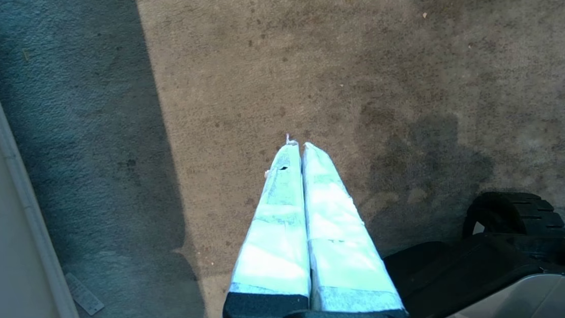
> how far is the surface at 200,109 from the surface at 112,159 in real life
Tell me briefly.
16.8 cm or so.
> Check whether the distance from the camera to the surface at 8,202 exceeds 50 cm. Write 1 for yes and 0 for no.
0
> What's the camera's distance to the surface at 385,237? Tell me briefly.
55.8 cm, roughly.
